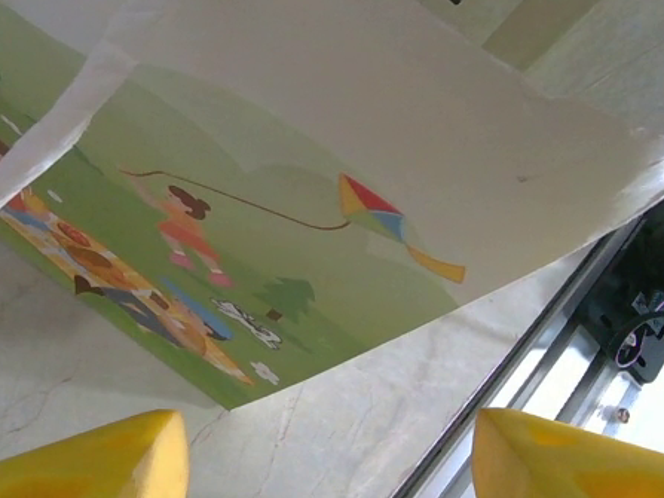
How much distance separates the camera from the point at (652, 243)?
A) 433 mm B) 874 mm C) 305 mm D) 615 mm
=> A) 433 mm
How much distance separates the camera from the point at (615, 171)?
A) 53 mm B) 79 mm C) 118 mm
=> B) 79 mm
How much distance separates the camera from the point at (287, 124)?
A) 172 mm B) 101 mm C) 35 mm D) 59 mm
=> B) 101 mm
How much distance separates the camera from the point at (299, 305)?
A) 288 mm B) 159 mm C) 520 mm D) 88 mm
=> B) 159 mm
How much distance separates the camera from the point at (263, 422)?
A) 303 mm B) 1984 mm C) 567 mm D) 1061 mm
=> A) 303 mm
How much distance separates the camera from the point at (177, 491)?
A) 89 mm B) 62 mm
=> A) 89 mm
